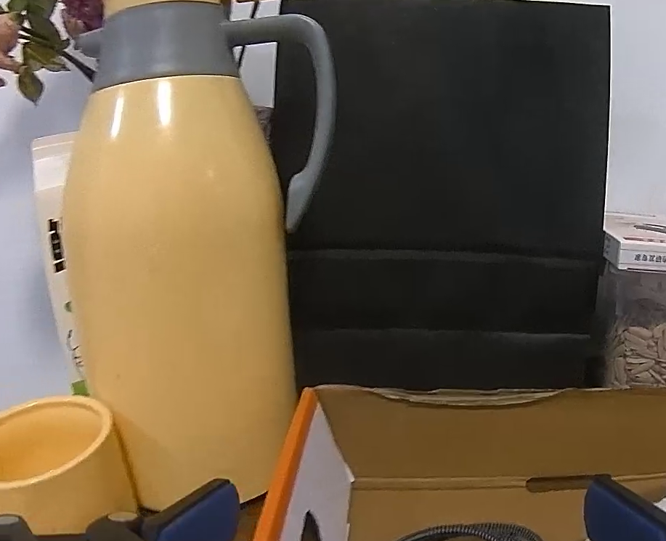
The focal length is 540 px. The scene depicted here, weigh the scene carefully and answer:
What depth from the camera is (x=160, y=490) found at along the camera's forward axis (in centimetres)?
29.2

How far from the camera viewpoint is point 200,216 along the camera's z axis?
276 millimetres

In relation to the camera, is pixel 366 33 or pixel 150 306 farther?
pixel 366 33

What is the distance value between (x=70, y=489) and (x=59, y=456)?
71 millimetres

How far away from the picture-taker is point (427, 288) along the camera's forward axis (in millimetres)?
412

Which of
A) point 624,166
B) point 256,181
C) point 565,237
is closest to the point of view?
point 256,181

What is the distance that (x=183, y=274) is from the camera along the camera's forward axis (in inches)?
10.86

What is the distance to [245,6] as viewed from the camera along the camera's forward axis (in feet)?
1.550

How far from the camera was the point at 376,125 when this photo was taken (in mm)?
397

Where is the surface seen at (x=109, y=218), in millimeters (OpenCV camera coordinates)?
(-117, -30, 267)

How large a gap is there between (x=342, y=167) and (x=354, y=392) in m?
0.180

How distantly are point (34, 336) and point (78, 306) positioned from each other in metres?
0.384

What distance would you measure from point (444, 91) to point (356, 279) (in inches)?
6.24

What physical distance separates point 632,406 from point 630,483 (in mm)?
56

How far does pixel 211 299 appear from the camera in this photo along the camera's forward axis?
0.286 meters

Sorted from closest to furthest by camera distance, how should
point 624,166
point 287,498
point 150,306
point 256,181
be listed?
point 287,498
point 150,306
point 256,181
point 624,166

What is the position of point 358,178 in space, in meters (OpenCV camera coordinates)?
(0.018, -0.070, 0.407)

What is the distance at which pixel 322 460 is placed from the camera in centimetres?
27.5

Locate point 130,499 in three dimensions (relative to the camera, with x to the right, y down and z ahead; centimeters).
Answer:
(-12.0, 12.4, 27.4)

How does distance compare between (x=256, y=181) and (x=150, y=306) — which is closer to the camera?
(x=150, y=306)

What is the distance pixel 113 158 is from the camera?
0.267 meters

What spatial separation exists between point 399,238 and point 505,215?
82 millimetres

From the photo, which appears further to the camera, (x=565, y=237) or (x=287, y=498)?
(x=565, y=237)
